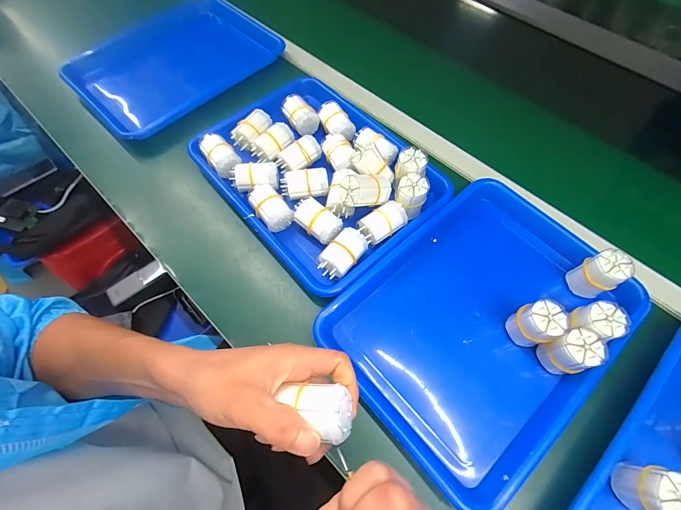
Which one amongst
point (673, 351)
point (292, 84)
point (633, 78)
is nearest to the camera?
point (673, 351)

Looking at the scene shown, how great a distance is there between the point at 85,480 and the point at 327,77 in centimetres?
64.2

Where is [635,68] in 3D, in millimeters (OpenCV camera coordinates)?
(607, -384, 683)

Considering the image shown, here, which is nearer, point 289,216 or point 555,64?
point 289,216

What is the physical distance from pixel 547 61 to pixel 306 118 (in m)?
0.610

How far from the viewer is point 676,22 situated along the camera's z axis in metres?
0.890

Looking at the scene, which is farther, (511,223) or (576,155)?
(576,155)

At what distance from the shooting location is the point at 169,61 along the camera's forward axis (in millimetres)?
675

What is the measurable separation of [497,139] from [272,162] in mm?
488

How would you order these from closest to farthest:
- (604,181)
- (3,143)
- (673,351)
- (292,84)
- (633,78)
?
(673,351)
(292,84)
(604,181)
(633,78)
(3,143)

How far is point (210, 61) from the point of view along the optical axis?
0.664 metres

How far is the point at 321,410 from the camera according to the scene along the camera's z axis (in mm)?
232

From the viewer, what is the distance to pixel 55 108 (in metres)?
0.879

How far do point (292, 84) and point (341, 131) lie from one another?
14.8 cm

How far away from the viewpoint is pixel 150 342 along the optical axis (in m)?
0.287

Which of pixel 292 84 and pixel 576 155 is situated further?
pixel 576 155

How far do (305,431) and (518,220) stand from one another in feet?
1.283

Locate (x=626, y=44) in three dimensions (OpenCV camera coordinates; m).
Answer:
(0.571, -0.422, 0.664)

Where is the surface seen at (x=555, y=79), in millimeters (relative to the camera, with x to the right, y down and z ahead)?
(488, -399, 753)

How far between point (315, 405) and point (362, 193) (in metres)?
0.251

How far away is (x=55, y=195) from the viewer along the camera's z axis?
0.803 m

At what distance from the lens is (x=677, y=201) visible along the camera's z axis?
58.1 centimetres

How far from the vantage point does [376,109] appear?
56.9 centimetres
